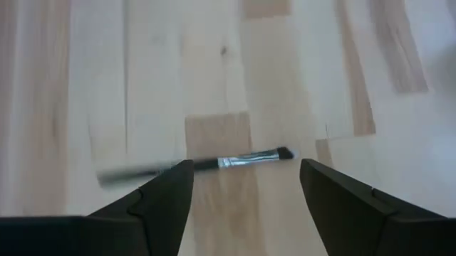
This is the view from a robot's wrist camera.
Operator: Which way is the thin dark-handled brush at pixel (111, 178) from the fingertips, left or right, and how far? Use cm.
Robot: 9.0 centimeters to the left.
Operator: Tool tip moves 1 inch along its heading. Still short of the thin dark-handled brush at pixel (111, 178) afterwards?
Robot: Yes.
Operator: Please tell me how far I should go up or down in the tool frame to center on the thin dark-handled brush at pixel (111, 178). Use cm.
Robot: 2.7 centimeters down.
